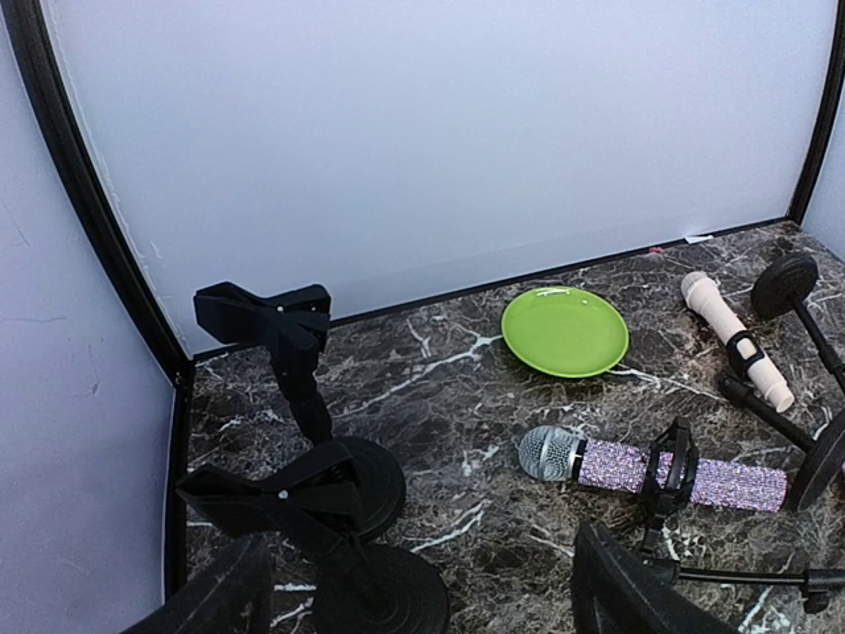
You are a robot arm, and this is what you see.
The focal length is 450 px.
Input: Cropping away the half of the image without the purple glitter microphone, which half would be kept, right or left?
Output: right
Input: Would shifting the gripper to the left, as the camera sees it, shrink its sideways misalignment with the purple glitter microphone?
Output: no
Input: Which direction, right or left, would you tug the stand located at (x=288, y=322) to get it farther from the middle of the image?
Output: left
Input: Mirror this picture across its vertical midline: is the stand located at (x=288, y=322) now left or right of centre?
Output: right
